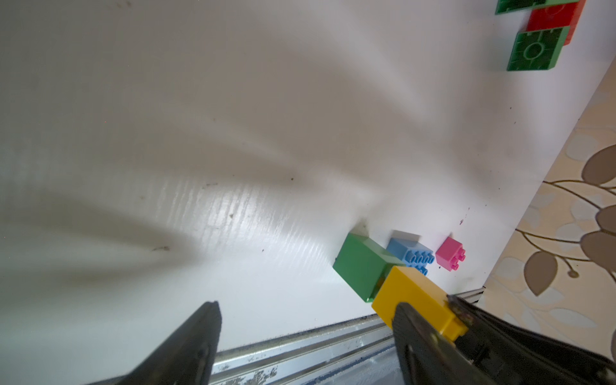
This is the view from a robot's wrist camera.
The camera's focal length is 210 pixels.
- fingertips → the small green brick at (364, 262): 79 mm
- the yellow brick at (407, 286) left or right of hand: right
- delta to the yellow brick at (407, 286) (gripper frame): 64 mm right, 25 mm down, 35 mm forward
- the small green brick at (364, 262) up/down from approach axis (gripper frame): 29 mm down
